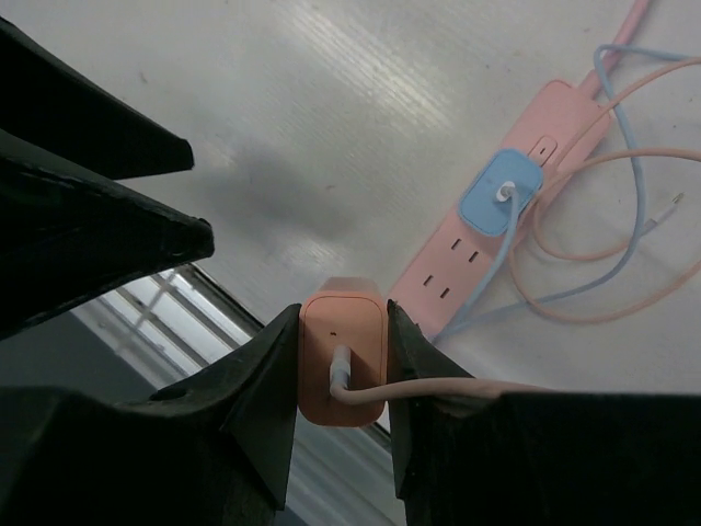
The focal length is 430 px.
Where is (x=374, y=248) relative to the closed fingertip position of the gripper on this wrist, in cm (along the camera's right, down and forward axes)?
(1.5, -2.7, 14.8)

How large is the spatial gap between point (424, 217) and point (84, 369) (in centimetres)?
30.5

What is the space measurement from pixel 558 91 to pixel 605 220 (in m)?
0.09

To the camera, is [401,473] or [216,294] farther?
[216,294]

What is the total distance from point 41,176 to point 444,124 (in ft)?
0.75

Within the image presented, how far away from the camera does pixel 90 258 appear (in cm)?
13.2

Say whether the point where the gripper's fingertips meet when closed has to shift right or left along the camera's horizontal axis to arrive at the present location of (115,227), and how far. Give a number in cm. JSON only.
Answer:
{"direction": "left", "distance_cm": 7.0}

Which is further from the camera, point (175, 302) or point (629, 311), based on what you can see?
point (175, 302)

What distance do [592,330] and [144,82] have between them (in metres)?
0.36

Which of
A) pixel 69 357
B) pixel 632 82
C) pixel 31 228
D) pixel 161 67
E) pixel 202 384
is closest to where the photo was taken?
pixel 202 384

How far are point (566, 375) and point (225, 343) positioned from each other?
244 millimetres

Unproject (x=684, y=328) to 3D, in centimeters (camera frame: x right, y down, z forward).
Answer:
(20.3, 4.2, 26.6)

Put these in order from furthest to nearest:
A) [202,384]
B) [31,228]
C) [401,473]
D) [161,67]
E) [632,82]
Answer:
[161,67] > [632,82] > [31,228] > [202,384] > [401,473]

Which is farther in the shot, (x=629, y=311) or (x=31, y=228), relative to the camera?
(x=629, y=311)

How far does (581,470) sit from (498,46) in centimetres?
29.0

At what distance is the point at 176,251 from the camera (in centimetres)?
14.8

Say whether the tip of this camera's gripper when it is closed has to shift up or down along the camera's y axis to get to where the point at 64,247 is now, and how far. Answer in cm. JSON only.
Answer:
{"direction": "up", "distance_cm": 2.3}

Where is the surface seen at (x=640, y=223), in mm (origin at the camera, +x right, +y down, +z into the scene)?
(174, -24, 264)

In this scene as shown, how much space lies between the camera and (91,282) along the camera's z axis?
13.7cm

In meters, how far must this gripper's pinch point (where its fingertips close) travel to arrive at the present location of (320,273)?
0.16

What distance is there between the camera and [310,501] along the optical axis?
72 millimetres

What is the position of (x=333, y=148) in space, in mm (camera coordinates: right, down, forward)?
(-18, -77, 295)

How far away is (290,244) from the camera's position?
30.9 centimetres

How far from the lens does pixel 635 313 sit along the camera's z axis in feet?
0.89

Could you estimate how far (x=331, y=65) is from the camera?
289 millimetres

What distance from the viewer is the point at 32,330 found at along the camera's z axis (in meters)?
0.36

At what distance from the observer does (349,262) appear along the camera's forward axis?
30.2 centimetres
